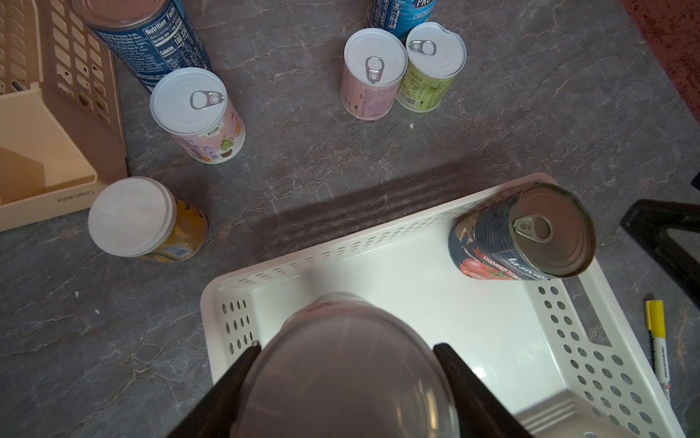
Prompt: Is the tomato can at (522, 234) less than 50 cm out from the lens? Write 1 for yes and 0 for no.
Response: 1

Prompt: Is the spot at (147, 387) less than 13 cm out from the lens? Write 1 for yes and 0 for no.
Response: 0

Prompt: Is the spot at (623, 264) less than 70 cm out from the lens? Write 1 for yes and 0 for no.
Response: 1

Prompt: Is the spot at (538, 17) less than 77 cm out from the lens? Write 1 for yes and 0 for no.
Response: 1

Prompt: Is the spot at (306, 299) less than 50 cm out from the lens? Write 1 for yes and 0 for no.
Response: 1

